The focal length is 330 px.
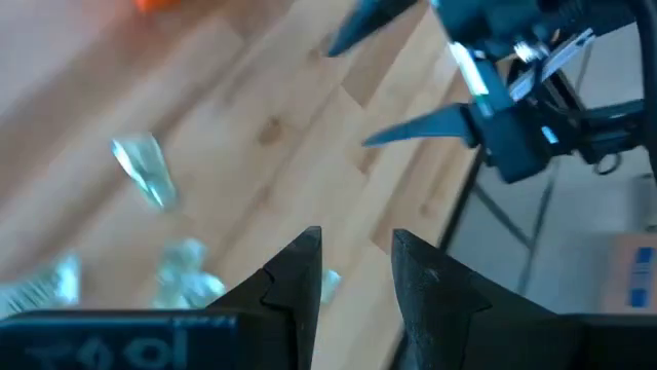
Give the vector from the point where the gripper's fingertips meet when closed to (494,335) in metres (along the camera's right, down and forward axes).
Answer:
(0.016, 0.004, -0.057)

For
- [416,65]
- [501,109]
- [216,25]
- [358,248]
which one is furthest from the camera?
[416,65]

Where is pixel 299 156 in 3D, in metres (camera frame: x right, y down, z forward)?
(-0.033, -0.032, 0.343)

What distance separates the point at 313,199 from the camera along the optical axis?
0.345 metres

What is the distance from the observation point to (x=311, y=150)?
351 mm

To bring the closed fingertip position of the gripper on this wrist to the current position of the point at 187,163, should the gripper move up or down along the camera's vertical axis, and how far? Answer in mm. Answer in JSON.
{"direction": "up", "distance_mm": 40}

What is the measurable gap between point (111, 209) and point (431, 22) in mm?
467

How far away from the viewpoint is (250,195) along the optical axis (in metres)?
0.311

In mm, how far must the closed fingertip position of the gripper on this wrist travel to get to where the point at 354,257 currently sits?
259

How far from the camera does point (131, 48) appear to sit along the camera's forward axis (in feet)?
0.900

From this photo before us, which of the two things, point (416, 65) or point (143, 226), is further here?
point (416, 65)

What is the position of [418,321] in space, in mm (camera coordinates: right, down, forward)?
(22, 34, 83)

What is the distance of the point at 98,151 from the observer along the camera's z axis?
25.3 cm

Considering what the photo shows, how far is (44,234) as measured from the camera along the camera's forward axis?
0.758 ft

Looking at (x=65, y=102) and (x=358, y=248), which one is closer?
(x=65, y=102)

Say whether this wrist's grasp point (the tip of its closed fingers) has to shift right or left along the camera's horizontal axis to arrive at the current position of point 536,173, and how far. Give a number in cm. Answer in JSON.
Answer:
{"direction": "right", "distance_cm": 10.3}

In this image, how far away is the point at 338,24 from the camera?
39.3 centimetres

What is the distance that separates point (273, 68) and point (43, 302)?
0.884ft

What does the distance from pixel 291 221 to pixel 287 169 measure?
5.2 centimetres

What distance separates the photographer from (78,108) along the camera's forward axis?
250 mm

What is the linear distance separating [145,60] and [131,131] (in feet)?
0.207

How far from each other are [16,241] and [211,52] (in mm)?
210

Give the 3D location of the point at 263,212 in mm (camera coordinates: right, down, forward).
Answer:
(-64, 23, 316)

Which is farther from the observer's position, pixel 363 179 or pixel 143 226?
pixel 363 179

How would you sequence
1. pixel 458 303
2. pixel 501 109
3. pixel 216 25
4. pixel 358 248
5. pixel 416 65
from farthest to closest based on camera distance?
pixel 416 65, pixel 358 248, pixel 216 25, pixel 501 109, pixel 458 303

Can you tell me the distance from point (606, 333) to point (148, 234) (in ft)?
0.949

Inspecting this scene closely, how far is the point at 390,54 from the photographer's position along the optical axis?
0.431 m
